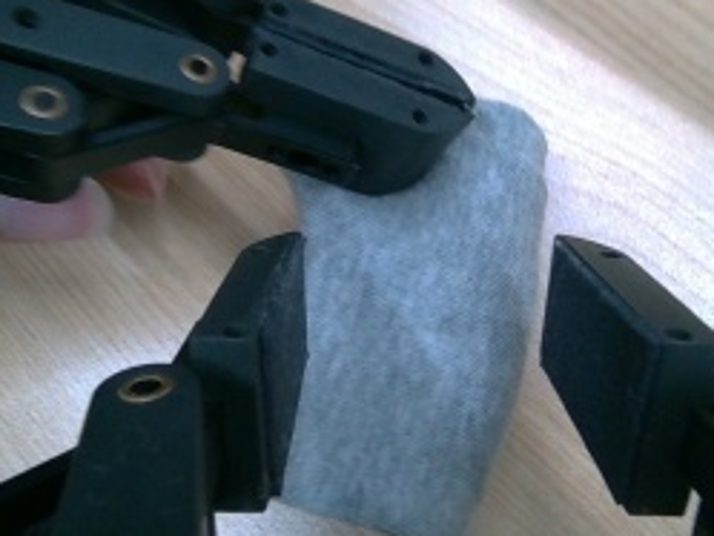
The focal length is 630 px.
Now find how far pixel (577, 351) is from pixel (190, 396). [millimetres] Roughly is fine. Reply in plain English.
Looks like 50 millimeters.
Guess how far pixel (577, 351) is from the lens. [millimetres] Roughly is fine. Reply in plain English.
Roughly 82 millimeters.
Can you see whether pixel (190, 396) or pixel (268, 78) is farther from the camera? Reply in plain English.
Farther: pixel (268, 78)
distance from camera to pixel (325, 136) in millimetres? Roughly is fine. Reply in plain English.
Roughly 98 millimeters.
How far off is pixel (374, 417) from whoever took this picture in millimetres? Roughly is fine. Reply in plain English.
Roughly 98 millimeters.
which of pixel (248, 322) and pixel (75, 179) does the camera see from farther away
Reply in plain English.
It's pixel (75, 179).
need distance pixel (374, 417) to pixel (248, 322)
[millimetres] Roughly is fine. Reply in plain English.
The distance is about 35 millimeters.
